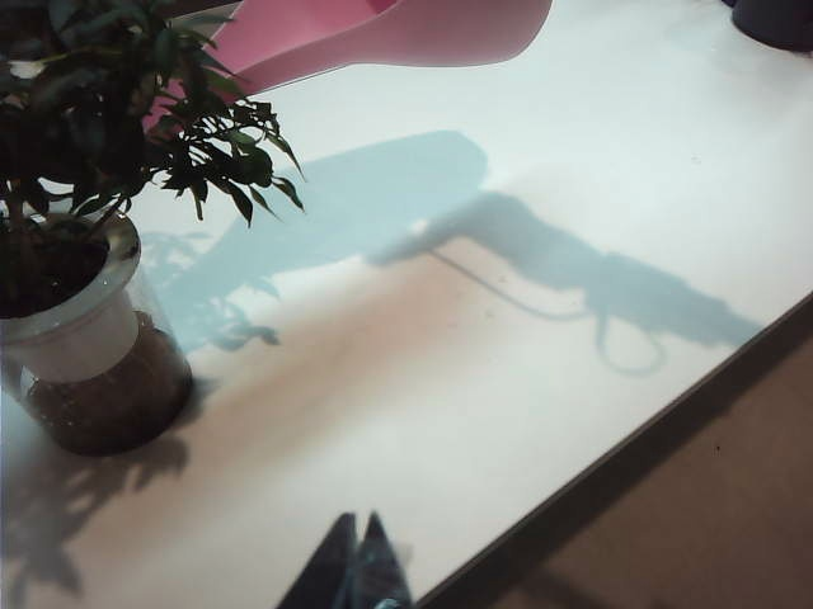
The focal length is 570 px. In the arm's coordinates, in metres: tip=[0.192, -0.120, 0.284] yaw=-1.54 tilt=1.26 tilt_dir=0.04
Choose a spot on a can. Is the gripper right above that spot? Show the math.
Can: at (382, 26)
Where the gripper would land: below the image
Error right in the image ≈ -0.018 m
Error up in the image ≈ 0.338 m
Image right, in the arm's axes = (cos(yaw), sin(yaw)) = (cos(-1.54), sin(-1.54)) = (0.031, -1.000)
Image up, in the arm's axes = (-sin(yaw), cos(yaw)) = (1.000, 0.031)
Move = error right × image right + error up × image up = -0.018 × (0.031, -1.000) + 0.338 × (1.000, 0.031) = (0.337, 0.028) m
Target = tip + move = (0.192, -0.120) + (0.337, 0.028) = (0.529, -0.092) m
Distance to move = √(0.337² + 0.028²) = 0.338 m
Lined up (within 0.02 m)? 0.338 ≥ 0.02, so no
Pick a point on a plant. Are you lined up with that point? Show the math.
Plant: at (89, 127)
Where the gripper would land: below the image
Error right in the image ≈ -0.114 m
Error up in the image ≈ 0.156 m
Image right, in the arm's axes = (cos(yaw), sin(yaw)) = (cos(-1.54), sin(-1.54)) = (0.031, -1.000)
Image up, in the arm's axes = (-sin(yaw), cos(yaw)) = (1.000, 0.031)
Move = error right × image right + error up × image up = -0.114 × (0.031, -1.000) + 0.156 × (1.000, 0.031) = (0.152, 0.119) m
Target = tip + move = (0.192, -0.120) + (0.152, 0.119) = (0.344, -0.001) m
Distance to move = √(0.152² + 0.119²) = 0.193 m
Lined up (within 0.02 m)? 0.193 ≥ 0.02, so no
